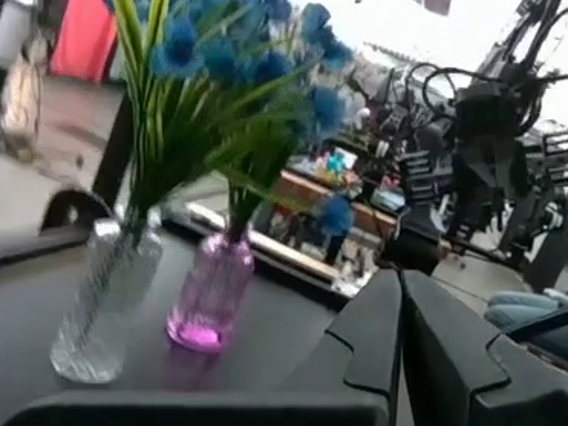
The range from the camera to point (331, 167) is 2.16 m.
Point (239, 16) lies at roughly 0.30 m from the camera.
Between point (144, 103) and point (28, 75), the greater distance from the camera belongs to point (28, 75).
